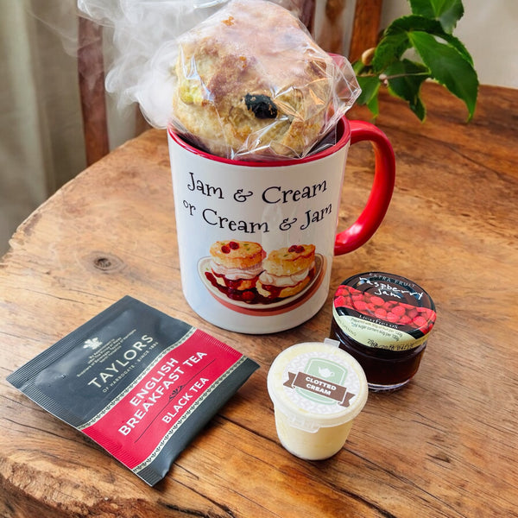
Input: Camera distance of the red rim of mug seen at [269, 163]?
Output: Somewhere near 0.354 meters.
Input: how far is the red rim of mug seen at [269, 163] from the miniature jam jar seen at [383, 325] in real life
Output: Roughly 0.086 meters.
Input: What depth would a depth sensor at the camera report for the taylors tea packet?
Output: Its depth is about 0.373 meters.
Input: Estimate the camera's range to the red and white mug seen at [269, 230].
Output: I'd say 0.371 meters.
